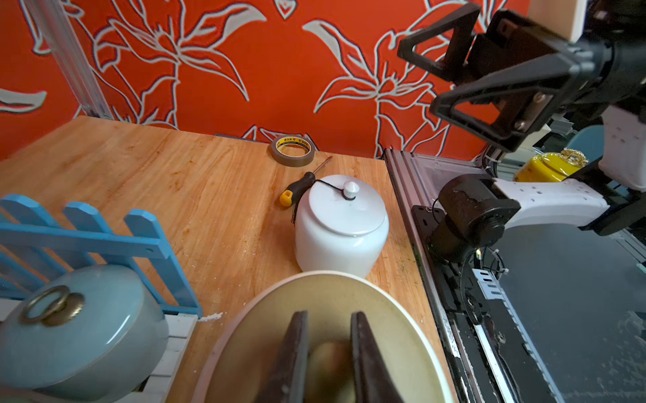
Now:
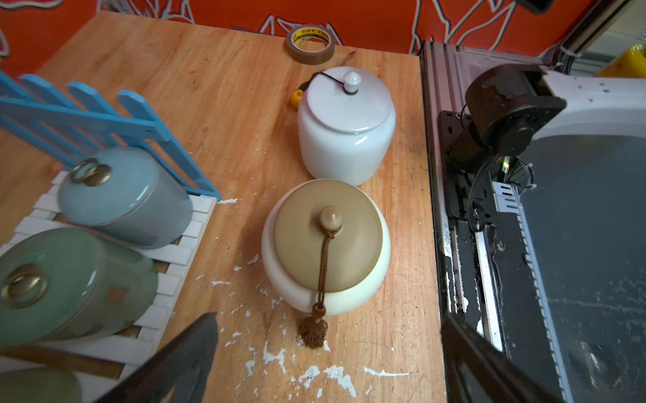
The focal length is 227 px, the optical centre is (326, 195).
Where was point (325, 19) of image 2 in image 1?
[303, 130]
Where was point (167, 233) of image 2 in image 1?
[131, 375]
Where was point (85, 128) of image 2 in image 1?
[60, 248]
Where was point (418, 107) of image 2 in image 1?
[392, 202]
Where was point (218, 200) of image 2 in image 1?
[199, 318]
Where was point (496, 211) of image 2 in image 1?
[484, 298]
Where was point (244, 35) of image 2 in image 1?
[230, 140]
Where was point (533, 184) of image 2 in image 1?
[505, 269]
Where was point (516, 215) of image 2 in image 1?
[502, 301]
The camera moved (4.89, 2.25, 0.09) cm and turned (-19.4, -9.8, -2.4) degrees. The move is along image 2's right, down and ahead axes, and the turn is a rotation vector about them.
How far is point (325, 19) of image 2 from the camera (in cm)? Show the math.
In image 1: (303, 130)
Lens distortion: small, but non-square pixels can throw off triangulation
Depth: about 52.4 cm
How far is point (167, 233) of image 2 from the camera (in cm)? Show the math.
In image 1: (131, 375)
Lens distortion: small, but non-square pixels can throw off triangulation
Depth: about 25.5 cm
